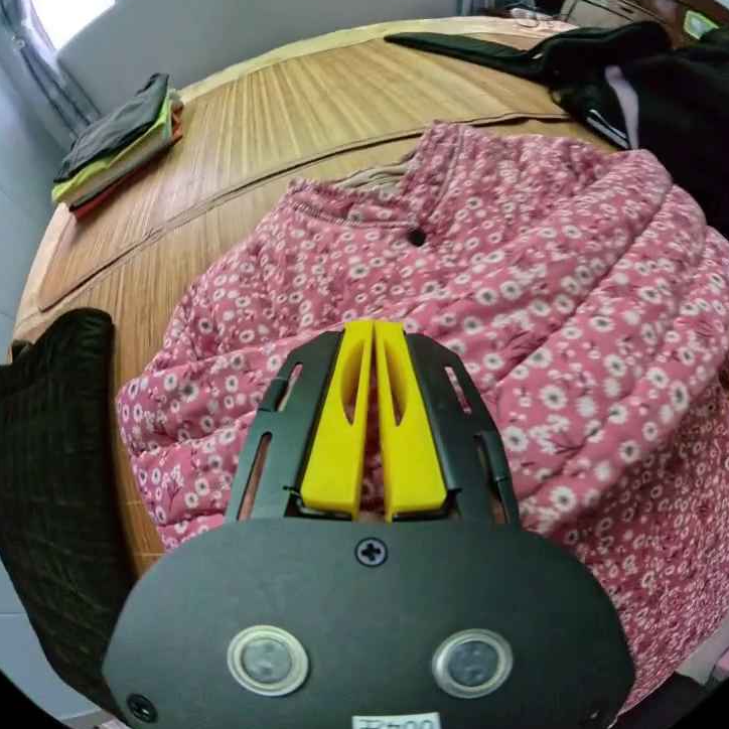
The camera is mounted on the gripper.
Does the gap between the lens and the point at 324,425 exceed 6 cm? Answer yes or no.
yes
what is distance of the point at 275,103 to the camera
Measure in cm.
34.9 cm
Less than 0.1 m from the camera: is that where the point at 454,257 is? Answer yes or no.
no
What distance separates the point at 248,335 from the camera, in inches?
7.0 in
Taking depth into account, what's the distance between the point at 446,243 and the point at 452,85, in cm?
37.9 cm
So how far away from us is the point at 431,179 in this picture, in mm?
200 mm
